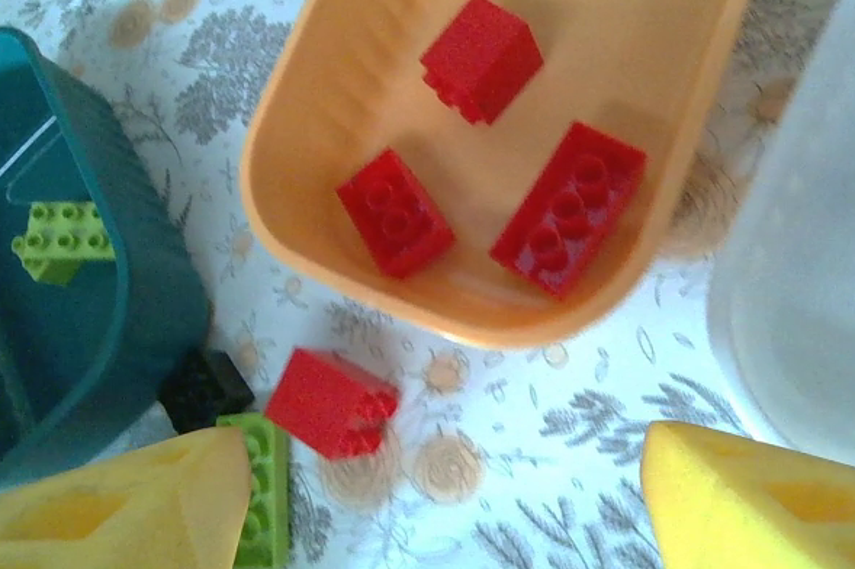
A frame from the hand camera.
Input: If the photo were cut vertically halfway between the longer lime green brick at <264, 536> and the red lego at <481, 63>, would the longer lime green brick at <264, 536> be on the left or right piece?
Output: left
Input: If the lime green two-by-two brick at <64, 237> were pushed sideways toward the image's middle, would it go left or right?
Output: right
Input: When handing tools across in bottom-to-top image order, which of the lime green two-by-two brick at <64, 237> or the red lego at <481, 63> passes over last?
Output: the red lego
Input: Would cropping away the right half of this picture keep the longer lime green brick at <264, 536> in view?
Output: yes
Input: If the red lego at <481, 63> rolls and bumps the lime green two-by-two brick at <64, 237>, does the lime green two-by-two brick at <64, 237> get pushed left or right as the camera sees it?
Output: left
